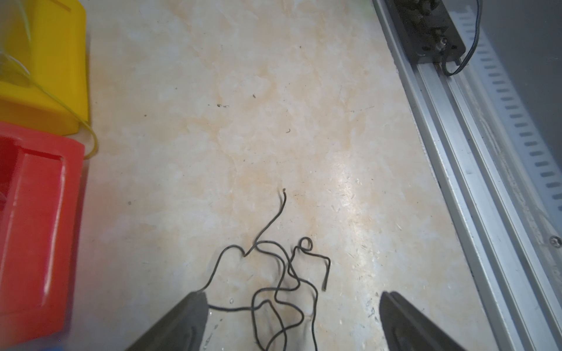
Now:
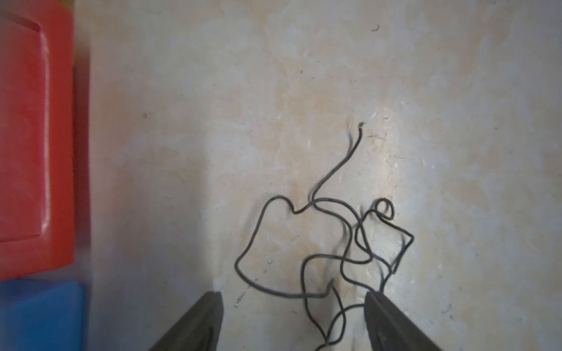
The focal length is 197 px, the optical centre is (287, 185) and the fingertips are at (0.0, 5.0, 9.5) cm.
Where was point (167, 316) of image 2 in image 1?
out of view
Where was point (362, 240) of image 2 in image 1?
[291, 270]
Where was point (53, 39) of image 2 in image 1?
[70, 163]
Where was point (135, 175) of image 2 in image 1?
[118, 249]
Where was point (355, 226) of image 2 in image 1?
[286, 260]
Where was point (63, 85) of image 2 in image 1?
[75, 191]
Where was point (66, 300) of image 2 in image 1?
out of view
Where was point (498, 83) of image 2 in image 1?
[367, 153]
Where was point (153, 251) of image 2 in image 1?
[130, 312]
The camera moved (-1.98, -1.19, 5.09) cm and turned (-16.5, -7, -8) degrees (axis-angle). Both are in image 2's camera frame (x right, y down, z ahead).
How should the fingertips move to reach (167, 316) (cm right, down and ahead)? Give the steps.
Same point in image 1: out of view, so can't triangulate
Estimated depth ≈ 11.7 cm
Right of the camera ≈ -7.2 cm
Down from the camera ≈ 7.3 cm
Offset = (right, down, depth) - fingertips = (-7.2, 7.3, 11.7) - (0.0, 5.0, 9.5) = (-7.2, 2.3, 2.2) cm
Between the fingers? no
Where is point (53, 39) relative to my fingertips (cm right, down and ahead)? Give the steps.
Same point in image 1: (70, 163)
Lens distortion: small
Without the rotation = (70, 163) rotated by (16.5, 7, 8) degrees = (109, 80)
Disparity in x = 109 - 53 = 56 px
Pixels from centre = 109 - 287 = -178 px
Depth = (focal length * move right - pixels from centre * move ahead) / disparity = (197 * (-1.98) - (-178) * 5.09) / 56 = (-390.06 - (-906.02)) / 56 = 515.96 / 56 = 9.2 cm
Right of the camera ≈ -10.9 cm
Down from the camera ≈ -6.4 cm
Offset = (right, down, depth) - fingertips = (-10.9, -6.4, 9.2) - (0.0, 5.0, 9.5) = (-10.9, -11.4, -0.3) cm
Between the fingers? no
